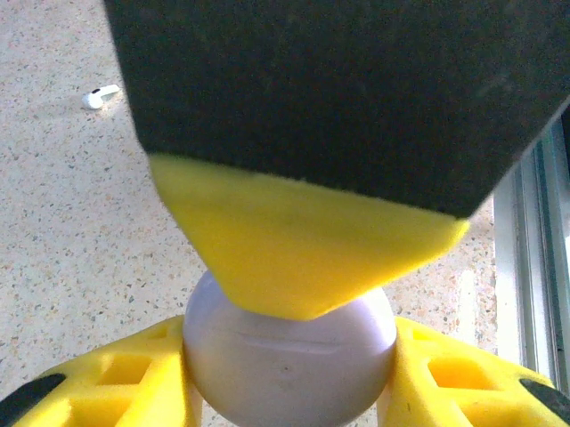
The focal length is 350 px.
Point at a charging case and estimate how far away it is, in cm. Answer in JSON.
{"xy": [289, 378], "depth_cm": 7.0}
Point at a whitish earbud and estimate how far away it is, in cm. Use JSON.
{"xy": [101, 94], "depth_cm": 29.6}
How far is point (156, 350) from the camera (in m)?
0.070
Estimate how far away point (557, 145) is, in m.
0.255
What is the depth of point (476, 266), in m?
0.219
